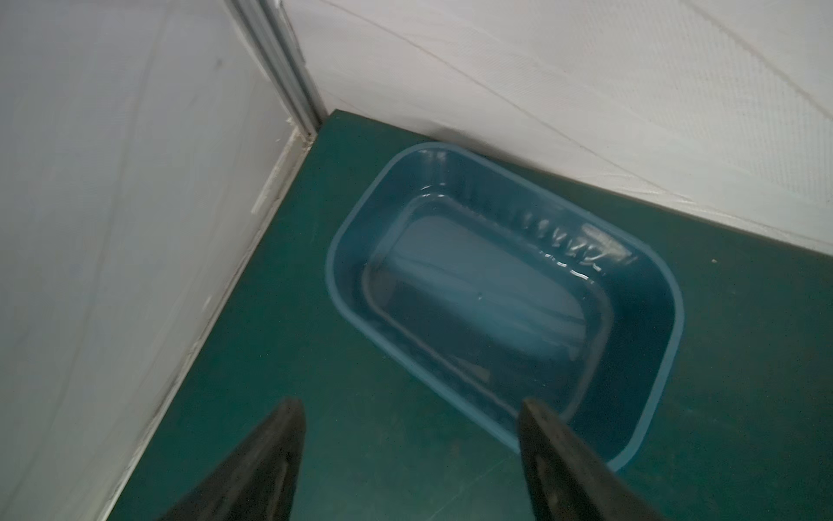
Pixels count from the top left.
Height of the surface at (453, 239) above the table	0 millimetres
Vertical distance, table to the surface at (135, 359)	28 millimetres
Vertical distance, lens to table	280 millimetres
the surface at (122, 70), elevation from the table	144 millimetres
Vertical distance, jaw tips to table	174 millimetres
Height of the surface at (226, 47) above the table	106 millimetres
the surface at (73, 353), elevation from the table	76 millimetres
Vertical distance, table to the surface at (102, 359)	54 millimetres
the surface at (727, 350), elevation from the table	0 millimetres
